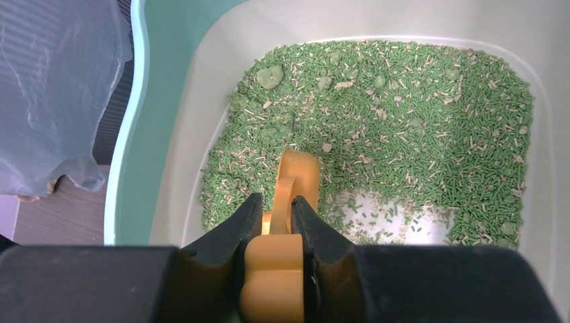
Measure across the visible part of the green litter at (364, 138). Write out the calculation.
Real span ≈ 28.1 cm
Edges: (224, 130), (527, 149)
Apparent span = √((527 − 224)² + (149 − 130)²) = 304 px
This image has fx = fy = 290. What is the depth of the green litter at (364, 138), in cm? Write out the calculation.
Distance = focal length × real span ÷ apparent span = 290 × 28.1 ÷ 304 = 26.8 cm
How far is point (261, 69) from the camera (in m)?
0.32
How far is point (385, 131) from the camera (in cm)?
27.0
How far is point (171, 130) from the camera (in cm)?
28.3
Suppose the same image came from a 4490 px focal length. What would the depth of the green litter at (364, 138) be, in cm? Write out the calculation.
Distance = focal length × real span ÷ apparent span = 4490 × 28.1 ÷ 304 = 415.0 cm
